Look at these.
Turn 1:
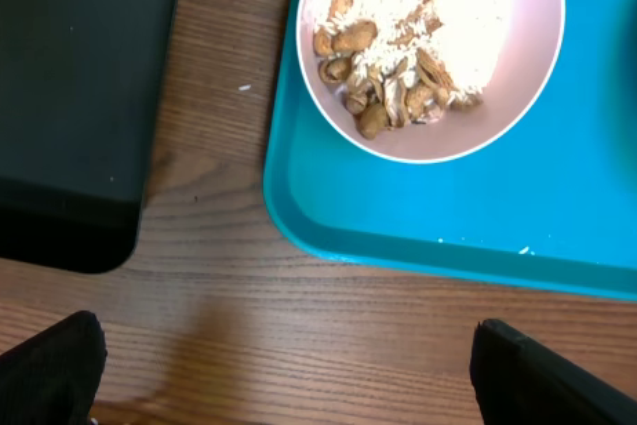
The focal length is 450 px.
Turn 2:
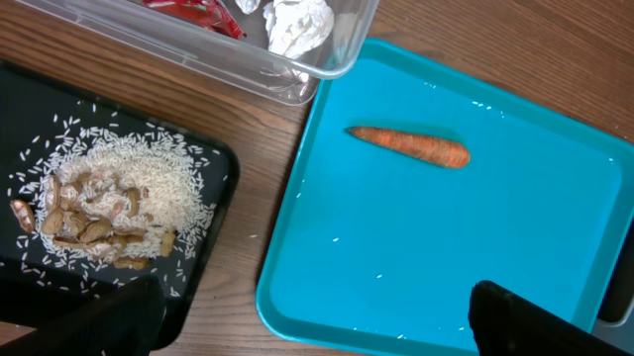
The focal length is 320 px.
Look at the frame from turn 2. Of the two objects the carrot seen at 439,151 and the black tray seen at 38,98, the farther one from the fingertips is the black tray.
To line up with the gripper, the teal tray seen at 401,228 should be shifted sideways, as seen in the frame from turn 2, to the left.
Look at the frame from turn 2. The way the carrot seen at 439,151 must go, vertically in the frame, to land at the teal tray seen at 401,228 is down.
